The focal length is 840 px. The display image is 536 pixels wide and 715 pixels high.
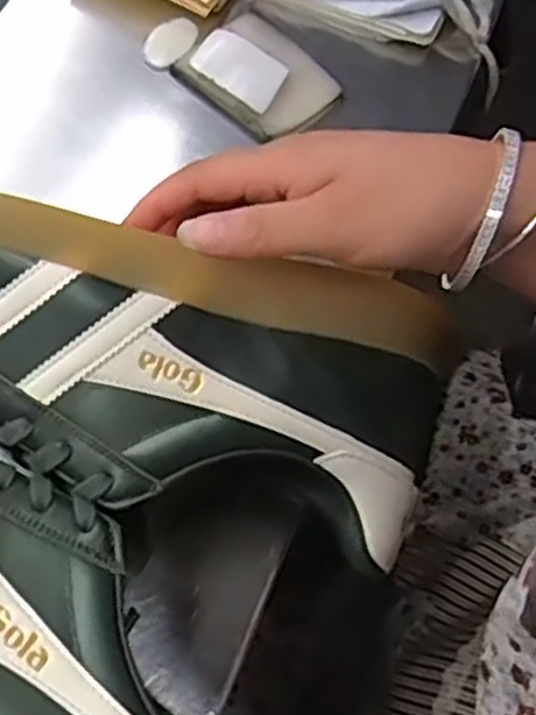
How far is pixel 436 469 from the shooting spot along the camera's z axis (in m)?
0.530

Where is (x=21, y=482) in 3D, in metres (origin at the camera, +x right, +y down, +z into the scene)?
(-0.093, 0.046, 0.312)

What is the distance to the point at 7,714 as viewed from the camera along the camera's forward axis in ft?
0.923

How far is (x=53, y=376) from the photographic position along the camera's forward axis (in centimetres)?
31.3

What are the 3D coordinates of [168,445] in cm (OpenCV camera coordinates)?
(-3.8, 3.2, 31.6)

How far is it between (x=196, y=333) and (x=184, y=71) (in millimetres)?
203

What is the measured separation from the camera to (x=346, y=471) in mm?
326

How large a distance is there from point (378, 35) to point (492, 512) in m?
0.277

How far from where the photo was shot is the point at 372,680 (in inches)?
20.71

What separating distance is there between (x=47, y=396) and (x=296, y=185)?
122 mm

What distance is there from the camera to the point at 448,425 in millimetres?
537

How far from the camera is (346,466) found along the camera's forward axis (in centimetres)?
32.6

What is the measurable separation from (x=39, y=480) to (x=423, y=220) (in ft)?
0.549

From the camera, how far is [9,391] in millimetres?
316

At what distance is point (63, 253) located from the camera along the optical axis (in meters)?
0.309

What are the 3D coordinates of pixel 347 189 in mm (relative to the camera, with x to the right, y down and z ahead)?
(27, -60, 298)
